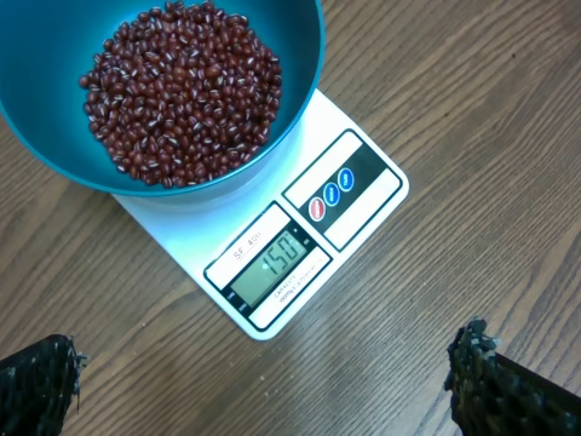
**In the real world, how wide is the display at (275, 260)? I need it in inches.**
about 0.8 in

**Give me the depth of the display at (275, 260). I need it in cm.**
about 25.8 cm

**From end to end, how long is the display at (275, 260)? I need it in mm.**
about 51 mm

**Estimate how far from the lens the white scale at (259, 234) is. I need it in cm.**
about 25.8 cm

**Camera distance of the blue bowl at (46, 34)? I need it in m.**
about 0.225 m

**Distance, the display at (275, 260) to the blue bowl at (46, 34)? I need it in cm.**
about 19.1 cm

